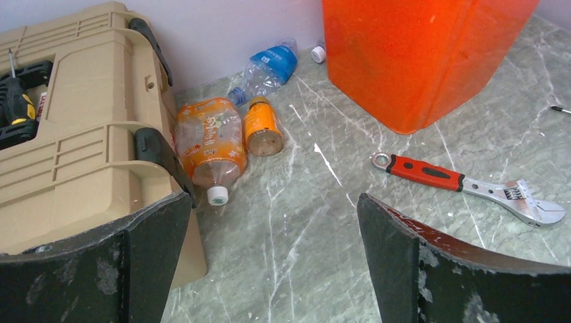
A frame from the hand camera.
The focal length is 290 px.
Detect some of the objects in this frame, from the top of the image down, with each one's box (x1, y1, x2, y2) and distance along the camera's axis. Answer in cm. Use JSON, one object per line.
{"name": "orange plastic bin", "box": [323, 0, 539, 134], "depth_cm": 39.7}
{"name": "beige plastic toolbox", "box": [0, 2, 206, 288], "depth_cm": 25.4}
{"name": "blue-labeled water bottle", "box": [227, 38, 298, 106], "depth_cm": 61.0}
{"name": "small white bottle", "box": [311, 38, 326, 64], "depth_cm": 63.9}
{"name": "black yellow screwdriver", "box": [5, 49, 36, 124], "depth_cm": 31.9}
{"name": "small orange bottle", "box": [244, 97, 283, 157], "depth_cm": 48.3}
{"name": "large orange-labeled plastic bottle", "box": [175, 98, 247, 206], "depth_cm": 45.2}

